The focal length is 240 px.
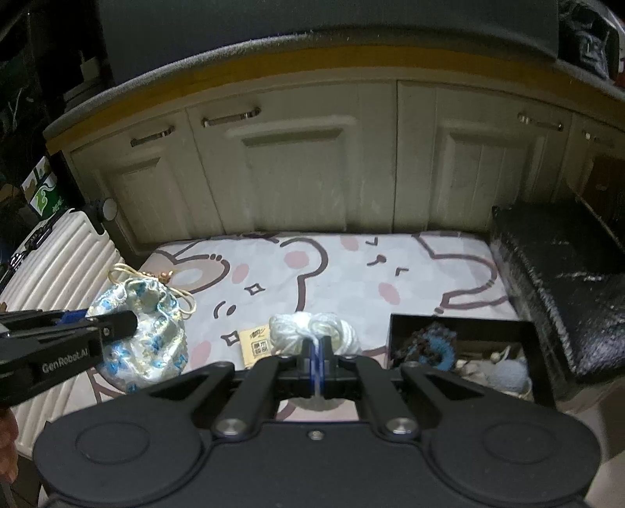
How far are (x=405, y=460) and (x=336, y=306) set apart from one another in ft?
0.979

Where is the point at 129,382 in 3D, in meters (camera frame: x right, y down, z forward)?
(-0.149, 0.096, 0.140)

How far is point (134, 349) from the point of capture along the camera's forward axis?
0.152 metres

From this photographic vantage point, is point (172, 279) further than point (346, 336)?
Yes

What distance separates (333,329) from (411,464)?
3.39 inches

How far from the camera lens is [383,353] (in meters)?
0.280

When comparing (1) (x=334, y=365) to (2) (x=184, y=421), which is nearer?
(2) (x=184, y=421)

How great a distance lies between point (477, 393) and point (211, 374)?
0.095 meters

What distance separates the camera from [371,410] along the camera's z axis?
0.201 ft

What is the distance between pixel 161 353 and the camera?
0.173m

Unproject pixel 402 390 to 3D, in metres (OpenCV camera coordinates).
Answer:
(0.034, 0.048, 0.080)

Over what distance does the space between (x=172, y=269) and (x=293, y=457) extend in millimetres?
499

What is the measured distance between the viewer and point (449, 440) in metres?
0.044

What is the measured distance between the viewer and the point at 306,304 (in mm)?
348

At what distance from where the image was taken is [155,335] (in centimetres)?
17.3

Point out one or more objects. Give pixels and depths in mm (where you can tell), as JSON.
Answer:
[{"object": "black cushion", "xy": [558, 281]}, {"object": "grey knitted toy", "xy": [508, 375]}, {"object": "black open box", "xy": [393, 336]}, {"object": "bear-pattern rug", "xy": [332, 270]}, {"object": "small yellow packet", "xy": [256, 346], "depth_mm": 304}]

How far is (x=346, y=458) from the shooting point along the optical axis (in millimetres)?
43
